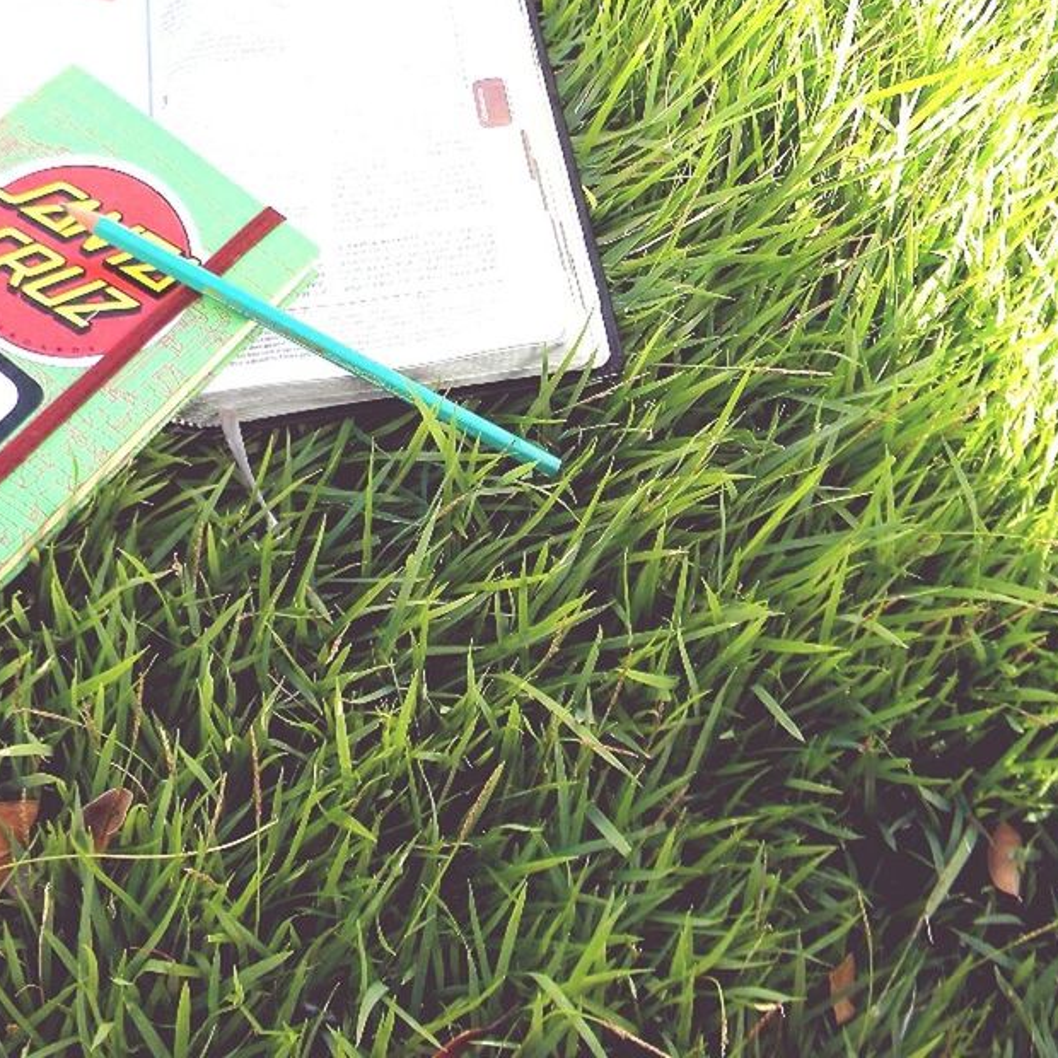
How far is the green notebook at (7, 325) from me, looking through this camera? -> 0.715 metres
For this image, determine the depth of the turquoise pencil. -> 0.718 metres
Estimate the distance from the camera to the red elastic band on notebook at (82, 389). -> 0.707 metres
Tell me the distance between the camera and the red circle logo. -> 0.728 metres
Guess how far the white page at (372, 140) is from the lens. -> 0.792 metres
